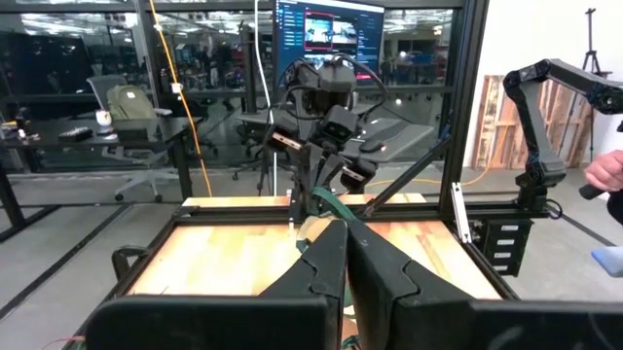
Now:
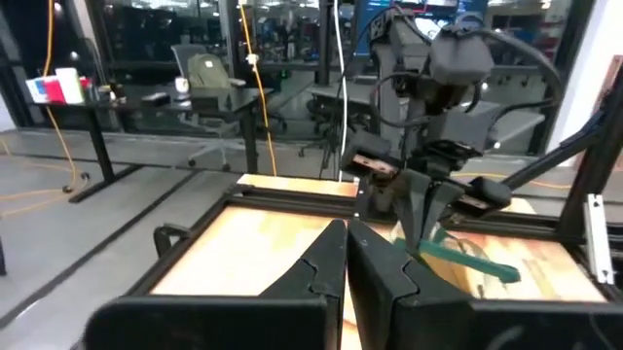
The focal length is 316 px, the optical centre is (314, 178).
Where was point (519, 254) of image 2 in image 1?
[413, 232]
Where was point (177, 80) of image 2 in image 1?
[98, 113]
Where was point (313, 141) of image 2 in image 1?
[246, 164]
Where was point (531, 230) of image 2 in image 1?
[421, 214]
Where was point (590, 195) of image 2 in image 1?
[453, 183]
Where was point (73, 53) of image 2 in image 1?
out of view
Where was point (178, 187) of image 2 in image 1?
[106, 223]
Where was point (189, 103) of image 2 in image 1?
[115, 136]
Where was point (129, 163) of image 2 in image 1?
[43, 205]
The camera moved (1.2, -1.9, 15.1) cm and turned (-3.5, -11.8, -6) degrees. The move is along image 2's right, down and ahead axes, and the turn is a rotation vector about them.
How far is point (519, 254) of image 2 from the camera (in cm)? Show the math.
Same point in image 1: (413, 232)
Lens distortion: small
Corrected for the turn = (413, 232) rotated by (3.5, 11.8, 6) degrees = (483, 231)
Parallax in x = 483 − 519 = -36 px
Pixels from centre = 483 − 314 = 169 px
Depth = (focal length × move right − pixels from centre × move ahead) / parallax = (316 × 1.2 − 169 × 15.1) / (-36) = (379.2 − 2551.9) / (-36) = -2172.7 / (-36) = 60.4 cm
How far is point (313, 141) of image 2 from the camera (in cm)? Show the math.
Same point in image 1: (246, 164)
Lens distortion: small
Corrected for the turn = (246, 164) rotated by (3.5, 11.8, 6) degrees = (315, 142)
Parallax in x = 315 − 313 = 2 px, too small to triangulate
Depth ≈ 351.2 cm
